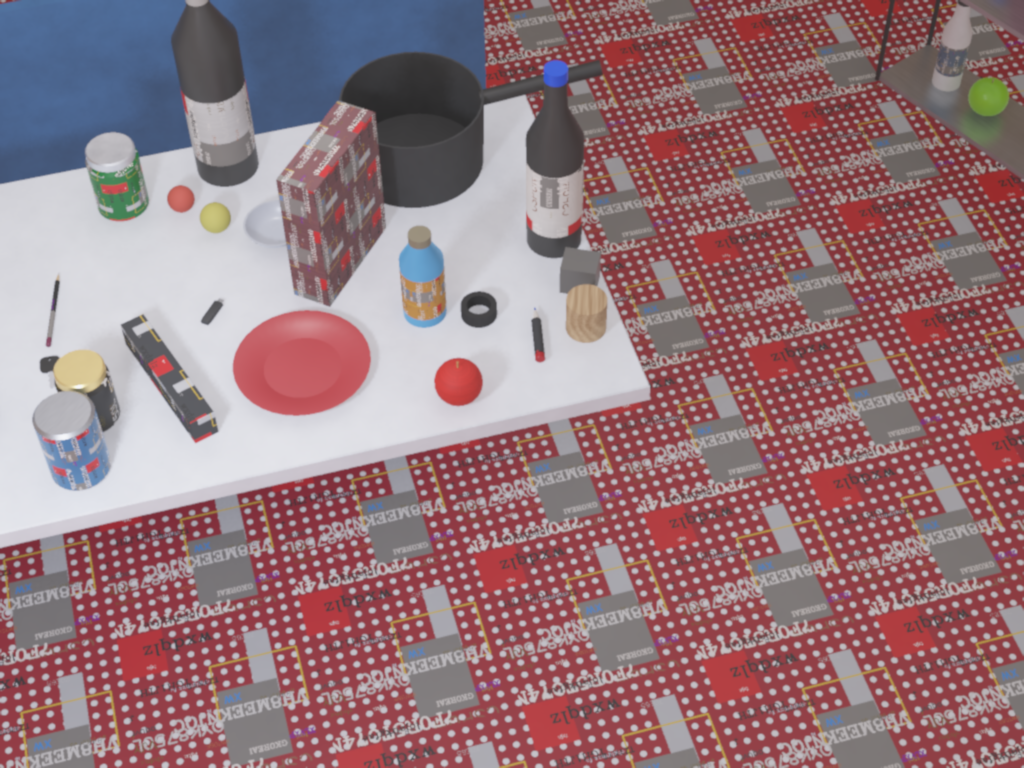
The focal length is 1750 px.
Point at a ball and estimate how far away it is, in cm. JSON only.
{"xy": [180, 198], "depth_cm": 240.9}
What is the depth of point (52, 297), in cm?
233.3
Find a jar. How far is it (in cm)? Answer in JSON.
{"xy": [116, 177], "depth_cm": 235.7}
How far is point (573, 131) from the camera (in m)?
2.226
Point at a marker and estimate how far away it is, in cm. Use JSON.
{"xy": [538, 337], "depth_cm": 226.7}
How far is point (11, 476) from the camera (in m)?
2.150
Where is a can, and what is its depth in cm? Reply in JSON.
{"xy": [71, 440], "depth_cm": 205.7}
